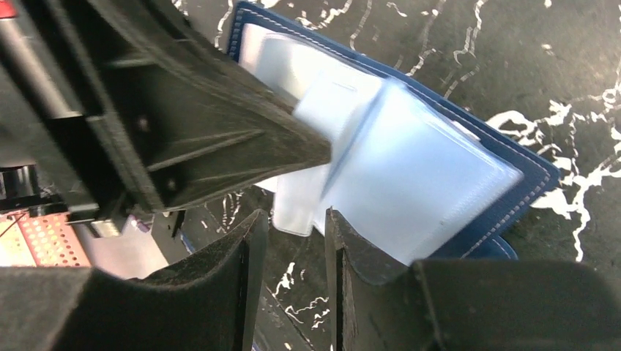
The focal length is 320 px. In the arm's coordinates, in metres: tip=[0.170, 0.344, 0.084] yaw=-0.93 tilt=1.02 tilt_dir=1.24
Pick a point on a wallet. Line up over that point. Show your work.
Wallet: pixel (477, 243)
Where the gripper would land: (370, 198)
Offset right in the image: about 0.065 m
Offset up in the image: about -0.013 m
Image right, in the arm's axes = (cos(yaw), sin(yaw)) = (cos(-0.93), sin(-0.93)) = (0.598, -0.802)
Image up, in the arm's axes = (-sin(yaw), cos(yaw)) = (0.802, 0.598)
Move = offset right * image right + offset up * image up = 0.065 * (0.598, -0.802) + (-0.013) * (0.802, 0.598) = (0.028, -0.060) m
Goal = tip + move = (0.170, 0.344) + (0.028, -0.060) = (0.198, 0.284) m
Length of the move = sqrt(0.028^2 + (-0.060)^2) = 0.066 m
Lined up already (within 0.02 m)? 0.066 >= 0.02, so no
